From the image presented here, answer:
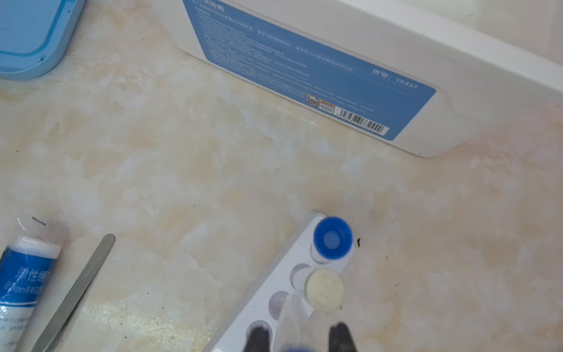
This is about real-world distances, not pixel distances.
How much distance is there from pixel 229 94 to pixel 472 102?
0.689 ft

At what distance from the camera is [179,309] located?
29.0 centimetres

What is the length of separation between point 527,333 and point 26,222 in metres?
0.397

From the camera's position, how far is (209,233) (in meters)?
0.304

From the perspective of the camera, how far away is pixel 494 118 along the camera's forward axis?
211 millimetres

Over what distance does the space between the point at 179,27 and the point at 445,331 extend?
31.4 centimetres

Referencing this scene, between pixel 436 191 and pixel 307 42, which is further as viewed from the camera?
pixel 436 191

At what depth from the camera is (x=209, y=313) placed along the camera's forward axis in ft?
0.952

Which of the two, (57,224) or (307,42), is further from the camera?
(57,224)

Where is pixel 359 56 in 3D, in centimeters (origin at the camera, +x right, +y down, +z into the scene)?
(4.8, -6.9, 21.1)

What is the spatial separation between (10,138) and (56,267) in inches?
4.58

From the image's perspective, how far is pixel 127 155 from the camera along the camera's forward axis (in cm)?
31.8

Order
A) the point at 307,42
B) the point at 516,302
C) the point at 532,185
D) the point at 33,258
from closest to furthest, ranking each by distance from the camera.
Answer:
the point at 307,42, the point at 33,258, the point at 516,302, the point at 532,185

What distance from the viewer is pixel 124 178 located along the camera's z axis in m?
0.313

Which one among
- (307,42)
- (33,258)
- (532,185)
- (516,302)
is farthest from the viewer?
(532,185)

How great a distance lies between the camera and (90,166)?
0.315m

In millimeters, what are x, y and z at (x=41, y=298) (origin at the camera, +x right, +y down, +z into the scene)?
(-183, 86, 288)

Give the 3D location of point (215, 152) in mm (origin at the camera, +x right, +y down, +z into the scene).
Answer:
(-59, -21, 321)

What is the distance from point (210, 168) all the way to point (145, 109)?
81 millimetres

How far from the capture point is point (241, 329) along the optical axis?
0.242m

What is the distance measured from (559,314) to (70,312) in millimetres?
386

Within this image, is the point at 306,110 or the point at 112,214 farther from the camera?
the point at 306,110

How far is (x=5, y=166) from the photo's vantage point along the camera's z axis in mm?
313
